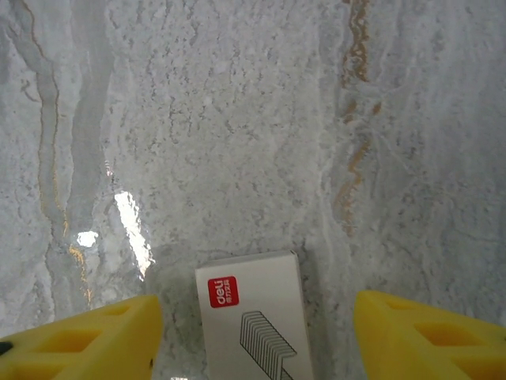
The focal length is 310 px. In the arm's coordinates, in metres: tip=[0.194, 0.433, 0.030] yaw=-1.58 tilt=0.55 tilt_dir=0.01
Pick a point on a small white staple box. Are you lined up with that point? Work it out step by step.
Small white staple box: at (250, 294)
Where the gripper would land: (257, 307)
Offset right in the picture ~ -0.003 m
Offset up in the picture ~ 0.004 m
Picture right, in the arm's axes = (cos(yaw), sin(yaw)) = (cos(-1.58), sin(-1.58)) = (-0.009, -1.000)
Picture up, in the arm's axes = (-sin(yaw), cos(yaw)) = (1.000, -0.009)
Move = offset right * picture right + offset up * picture up = -0.003 * (-0.009, -1.000) + 0.004 * (1.000, -0.009) = (0.004, 0.003) m
Target = tip + move = (0.194, 0.433) + (0.004, 0.003) = (0.198, 0.436) m
Distance to move = sqrt(0.004**2 + 0.003**2) = 0.005 m
Lined up (within 0.02 m)? 0.005 < 0.02, so yes
